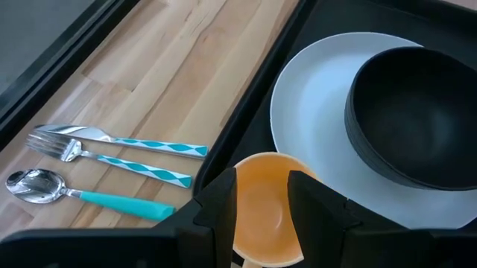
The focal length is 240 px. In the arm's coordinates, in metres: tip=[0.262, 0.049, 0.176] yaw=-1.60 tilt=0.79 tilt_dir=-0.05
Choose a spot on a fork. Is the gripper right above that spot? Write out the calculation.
Fork: pixel (71, 151)
Spot straight below the gripper: (248, 220)
Gap right in the image ≈ -0.217 m
Gap up in the image ≈ 0.081 m
Image right, in the arm's axes = (cos(yaw), sin(yaw)) = (cos(-1.60), sin(-1.60)) = (-0.029, -1.000)
Image up, in the arm's axes = (-sin(yaw), cos(yaw)) = (1.000, -0.029)
Move = gap right × image right + gap up × image up = -0.217 × (-0.029, -1.000) + 0.081 × (1.000, -0.029) = (0.087, 0.215) m
New position = tip + move = (0.262, 0.049) + (0.087, 0.215) = (0.349, 0.264) m
Distance to move = √(0.087² + 0.215²) = 0.232 m
Lined up (within 0.02 m)? 0.232 ≥ 0.02, so no
